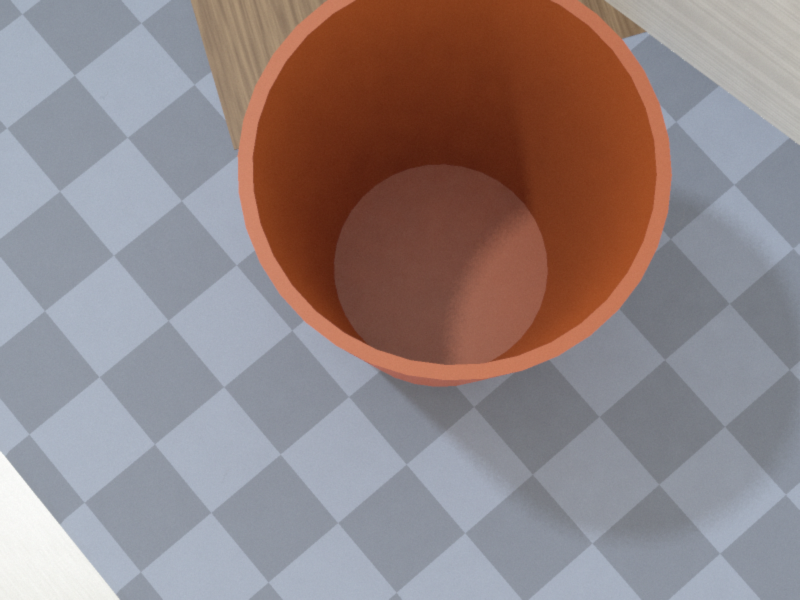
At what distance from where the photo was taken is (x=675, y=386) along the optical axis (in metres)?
0.41

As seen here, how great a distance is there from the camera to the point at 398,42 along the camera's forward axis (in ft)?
1.15

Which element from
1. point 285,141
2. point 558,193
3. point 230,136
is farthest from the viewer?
point 230,136

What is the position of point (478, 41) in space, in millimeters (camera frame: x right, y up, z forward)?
(17, 57, 353)

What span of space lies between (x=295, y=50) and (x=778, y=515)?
0.18 meters

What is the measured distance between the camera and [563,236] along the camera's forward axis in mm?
395

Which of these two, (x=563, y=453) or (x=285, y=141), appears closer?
(x=285, y=141)

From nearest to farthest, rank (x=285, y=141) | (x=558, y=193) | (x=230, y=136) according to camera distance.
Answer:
(x=285, y=141), (x=558, y=193), (x=230, y=136)

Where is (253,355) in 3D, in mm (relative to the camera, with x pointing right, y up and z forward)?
(-38, -14, 411)

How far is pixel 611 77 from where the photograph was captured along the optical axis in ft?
1.09

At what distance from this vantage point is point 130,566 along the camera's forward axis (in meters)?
0.40

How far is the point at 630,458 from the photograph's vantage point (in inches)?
15.97

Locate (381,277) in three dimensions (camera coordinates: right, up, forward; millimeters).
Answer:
(-5, 6, 411)

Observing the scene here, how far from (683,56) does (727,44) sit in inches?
0.98

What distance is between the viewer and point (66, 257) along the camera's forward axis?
41.5 cm

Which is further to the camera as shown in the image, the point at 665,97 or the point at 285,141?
the point at 665,97

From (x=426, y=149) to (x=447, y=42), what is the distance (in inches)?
2.21

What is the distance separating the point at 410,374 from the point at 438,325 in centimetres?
9.7

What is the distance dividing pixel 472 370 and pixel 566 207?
88 mm

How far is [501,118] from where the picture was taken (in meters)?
0.38

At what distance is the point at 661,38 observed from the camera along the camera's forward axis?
426 millimetres

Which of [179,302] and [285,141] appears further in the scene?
[179,302]

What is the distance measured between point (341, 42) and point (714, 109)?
0.422 ft
